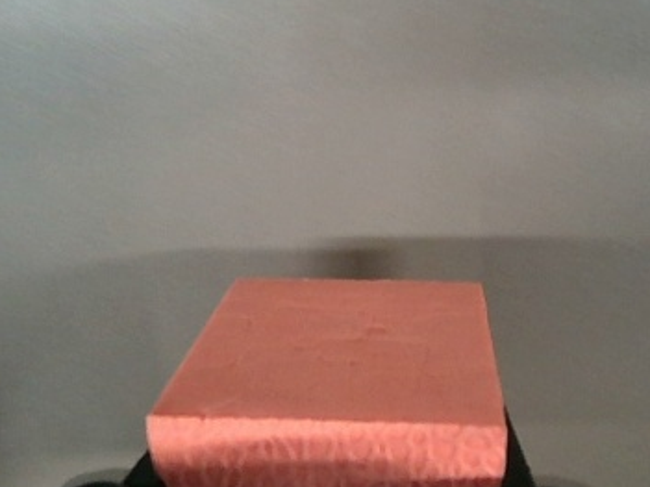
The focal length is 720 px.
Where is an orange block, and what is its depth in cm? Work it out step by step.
Pixel: (328, 428)
Edges: (150, 450), (504, 450)
Size in the image = 504 − 150 = 354 px
Real size ≈ 6.0 cm
Depth = focal length × real size / size in the image = 720 × 6.0 / 354 = 12.2 cm
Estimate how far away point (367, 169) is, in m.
0.21
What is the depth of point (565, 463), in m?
0.24
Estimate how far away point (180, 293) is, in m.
0.22
